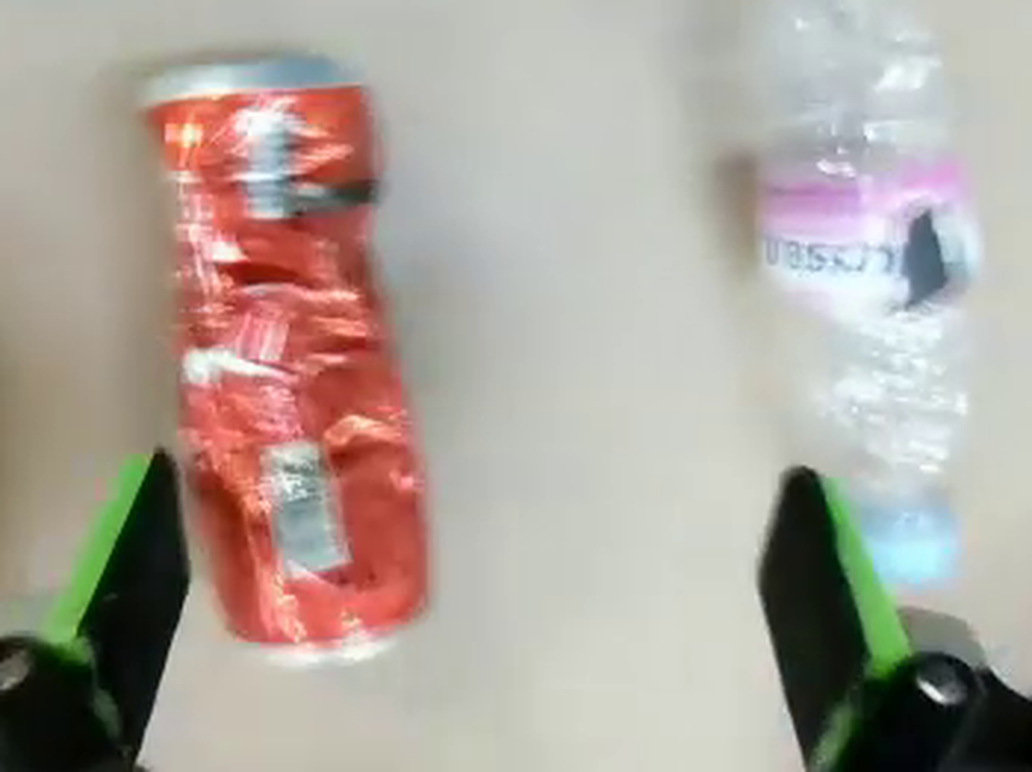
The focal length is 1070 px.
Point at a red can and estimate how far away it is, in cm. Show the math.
Position in the image: (293, 402)
Edges: (249, 64), (329, 653)
Size in pixels = √((329 - 249)² + (653 - 64)²) = 594 px
True size ≈ 12.7 cm
Depth = focal length × true size / size in pixels = 1070 × 12.7 / 594 = 22.9 cm
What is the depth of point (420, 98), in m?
0.27
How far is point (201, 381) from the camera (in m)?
0.22
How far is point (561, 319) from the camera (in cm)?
28.0
